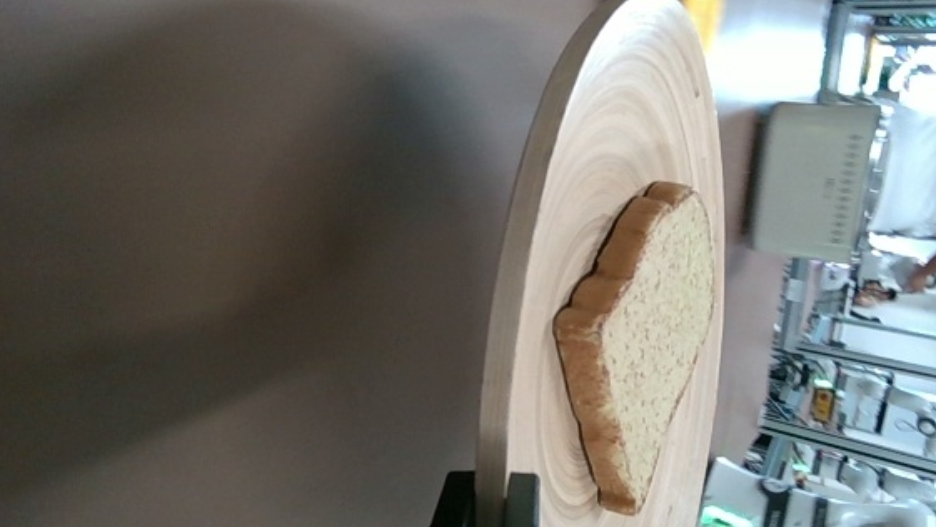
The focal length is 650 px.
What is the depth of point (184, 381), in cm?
22.2
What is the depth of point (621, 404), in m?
0.251
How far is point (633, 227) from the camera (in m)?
0.255
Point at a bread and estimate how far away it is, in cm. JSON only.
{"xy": [631, 329], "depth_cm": 24.9}
